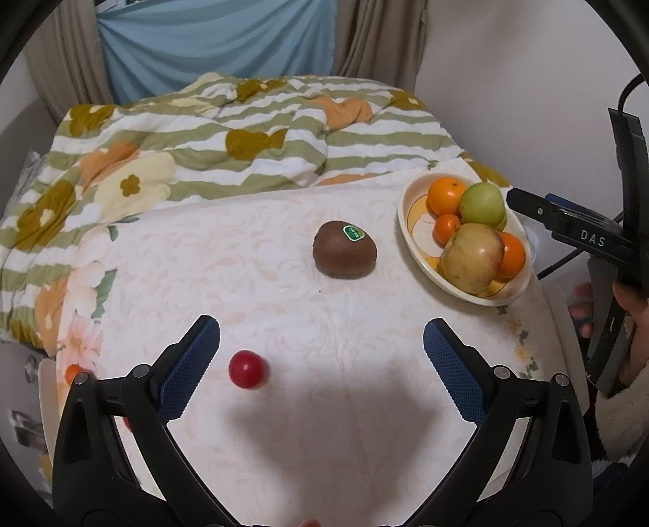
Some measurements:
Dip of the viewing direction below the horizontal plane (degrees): 60
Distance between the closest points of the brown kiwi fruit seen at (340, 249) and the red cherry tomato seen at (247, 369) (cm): 9.9
